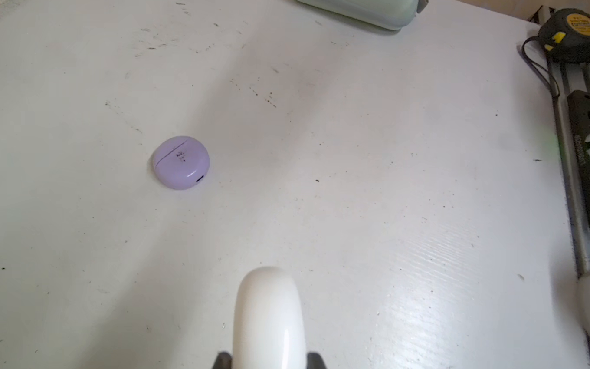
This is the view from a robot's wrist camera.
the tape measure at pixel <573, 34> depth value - 0.431 metres
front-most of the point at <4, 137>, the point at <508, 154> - the point at <4, 137>
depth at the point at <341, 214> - 0.272 metres
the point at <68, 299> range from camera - 0.198 metres
